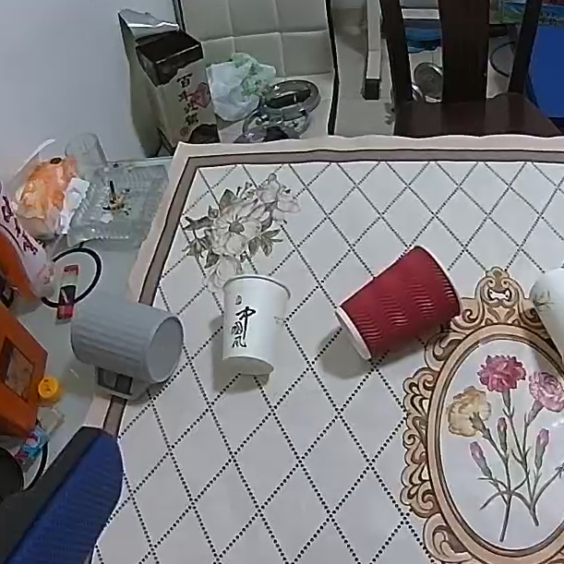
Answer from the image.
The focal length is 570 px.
> Would denying that the grey ribbed cup at [127, 337] is to the left of the red ribbed cup at [400, 300] be a mistake?
yes
> If I poke the right side of the grey ribbed cup at [127, 337], as seen in the image, does it move closer to the red ribbed cup at [400, 300]?
no
